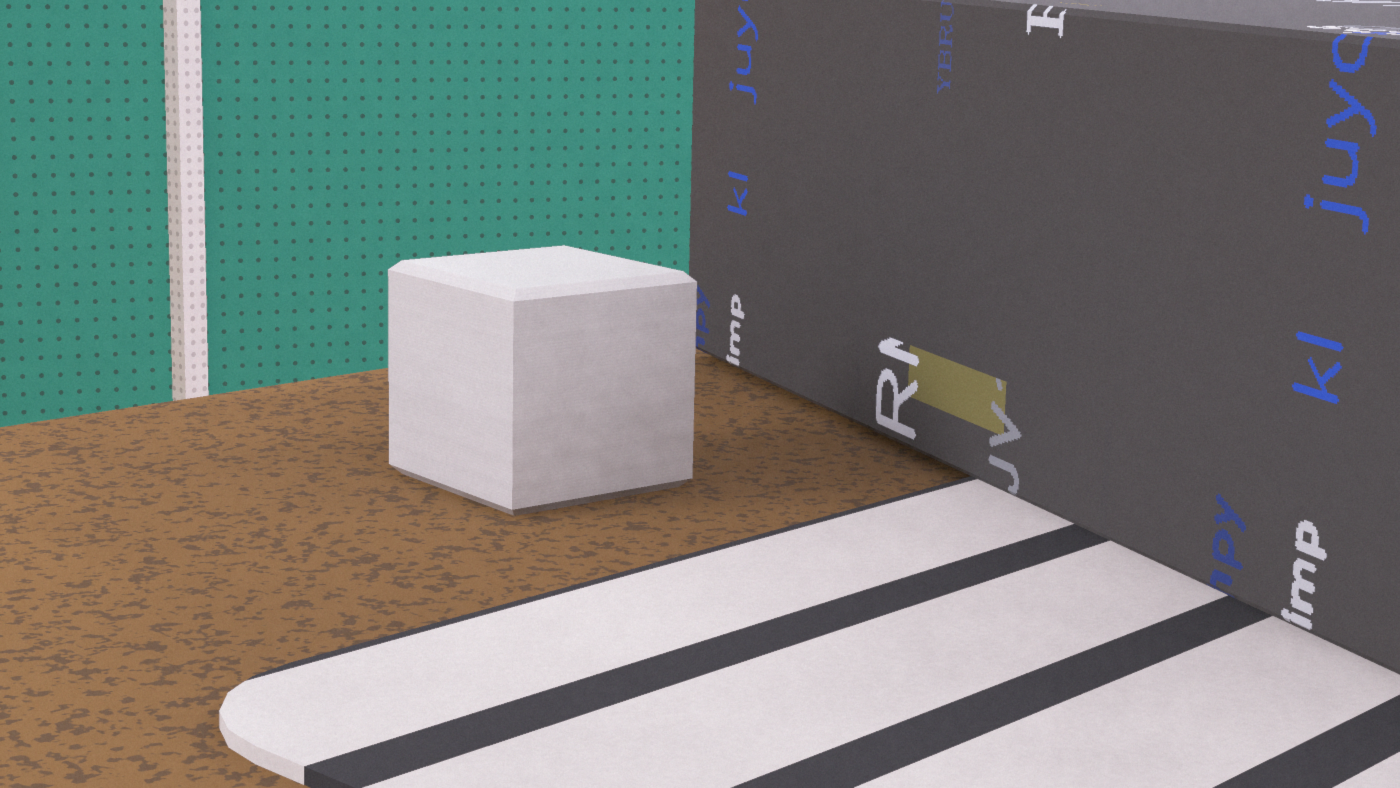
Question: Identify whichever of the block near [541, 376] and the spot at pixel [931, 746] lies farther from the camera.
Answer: block near [541, 376]

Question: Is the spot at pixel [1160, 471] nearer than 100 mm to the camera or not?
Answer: no

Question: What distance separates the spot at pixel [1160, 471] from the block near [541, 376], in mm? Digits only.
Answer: 75

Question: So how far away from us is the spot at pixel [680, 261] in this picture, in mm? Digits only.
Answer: 3369

